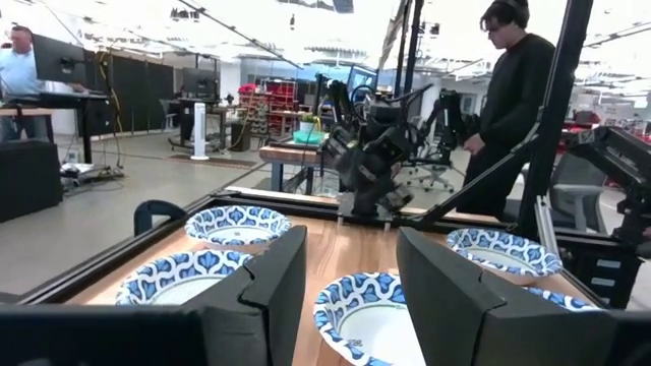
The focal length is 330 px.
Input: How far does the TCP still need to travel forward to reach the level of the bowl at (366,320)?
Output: 23.7cm
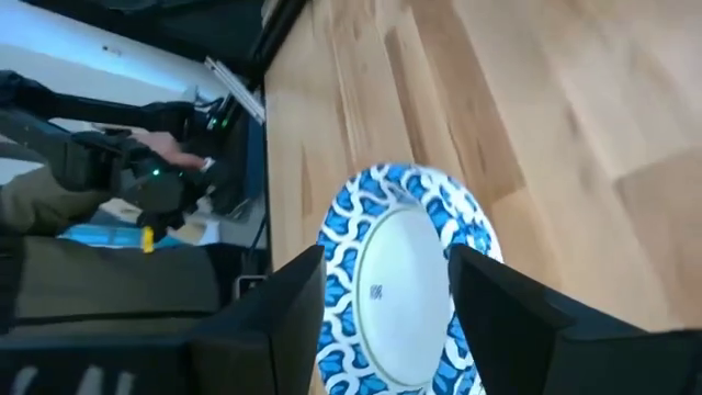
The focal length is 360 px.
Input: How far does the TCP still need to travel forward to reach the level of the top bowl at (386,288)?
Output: 14.9cm
